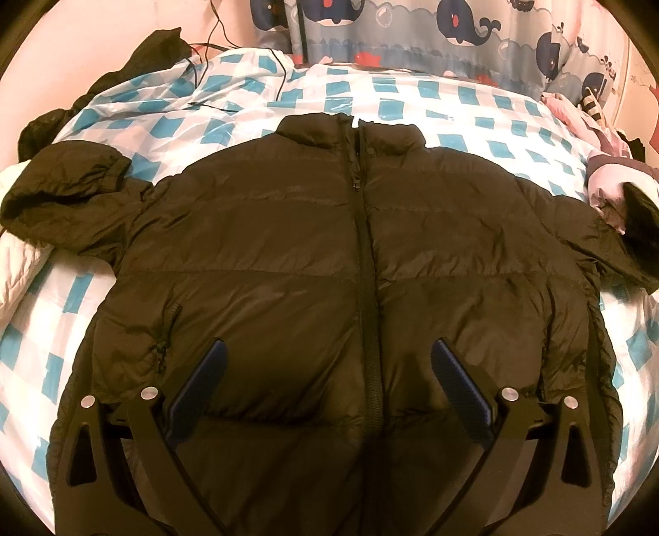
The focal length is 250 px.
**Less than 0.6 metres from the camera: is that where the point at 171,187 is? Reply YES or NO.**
YES

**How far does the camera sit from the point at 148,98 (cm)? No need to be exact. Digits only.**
33

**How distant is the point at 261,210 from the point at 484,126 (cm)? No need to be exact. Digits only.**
55

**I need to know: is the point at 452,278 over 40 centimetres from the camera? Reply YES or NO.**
NO

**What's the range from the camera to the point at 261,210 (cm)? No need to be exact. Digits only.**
25

